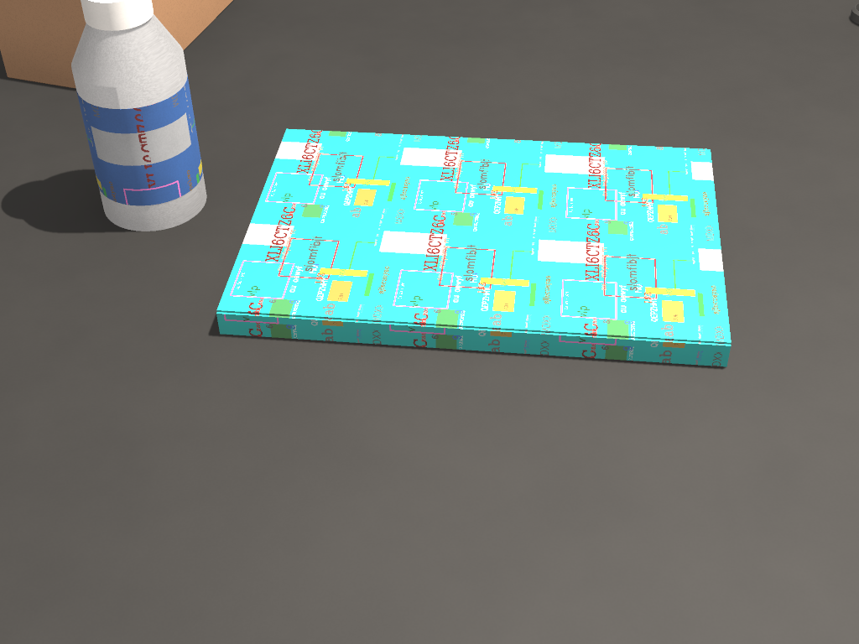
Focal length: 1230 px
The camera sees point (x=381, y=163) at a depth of 60.9 cm.
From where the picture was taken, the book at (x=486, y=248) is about 55.4 cm away.
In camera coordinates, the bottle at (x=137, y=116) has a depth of 54.9 cm.
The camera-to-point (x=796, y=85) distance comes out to 68.5 cm.
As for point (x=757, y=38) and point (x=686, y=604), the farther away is point (x=757, y=38).
